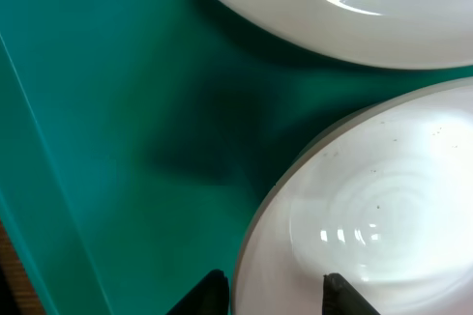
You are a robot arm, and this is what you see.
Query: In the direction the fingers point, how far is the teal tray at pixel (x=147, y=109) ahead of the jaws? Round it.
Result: 4 centimetres
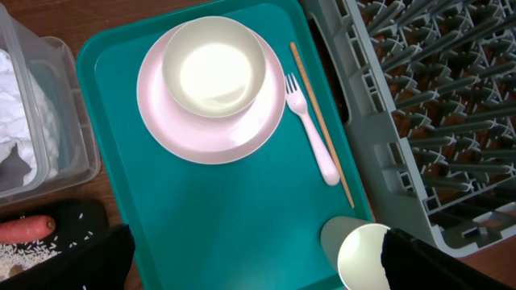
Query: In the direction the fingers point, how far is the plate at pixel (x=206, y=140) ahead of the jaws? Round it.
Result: 24 centimetres
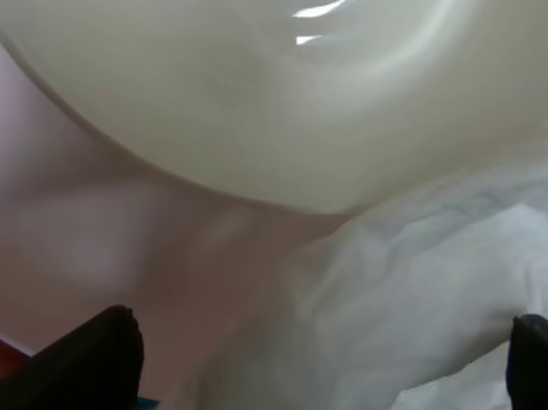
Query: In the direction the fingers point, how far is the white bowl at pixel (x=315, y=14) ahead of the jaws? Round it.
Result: 6 centimetres
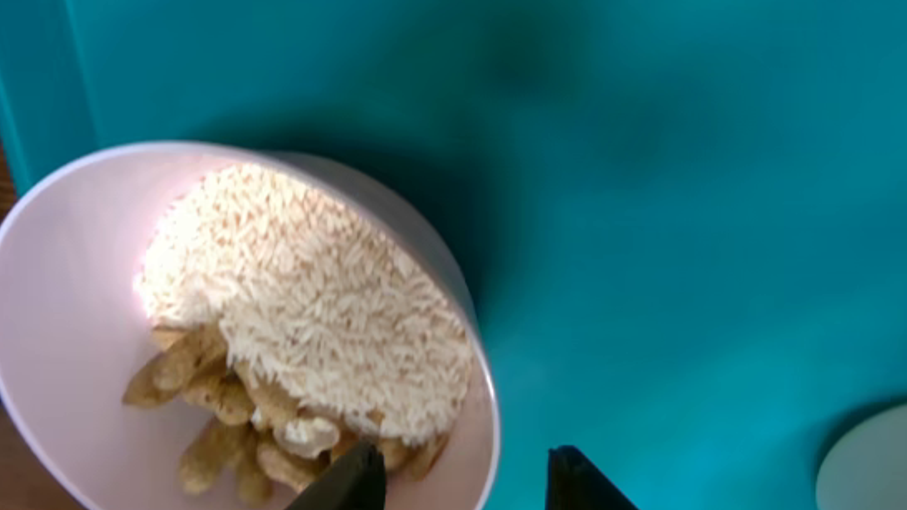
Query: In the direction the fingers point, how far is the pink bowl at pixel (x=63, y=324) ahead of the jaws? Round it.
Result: 4 centimetres
